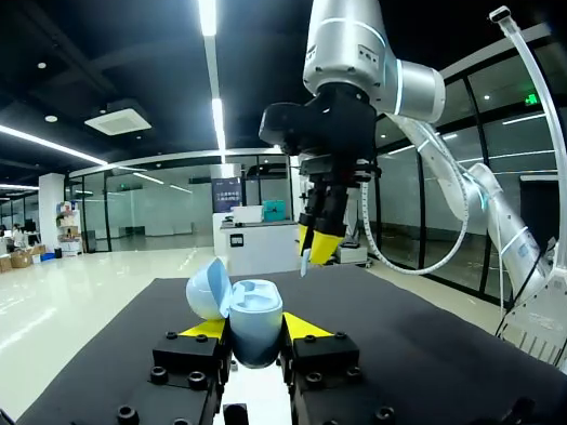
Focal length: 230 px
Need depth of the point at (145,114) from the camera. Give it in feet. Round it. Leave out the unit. 10
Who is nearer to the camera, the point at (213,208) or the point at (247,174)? point at (213,208)
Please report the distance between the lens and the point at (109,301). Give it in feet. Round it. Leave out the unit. 6
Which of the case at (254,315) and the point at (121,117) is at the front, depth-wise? case at (254,315)
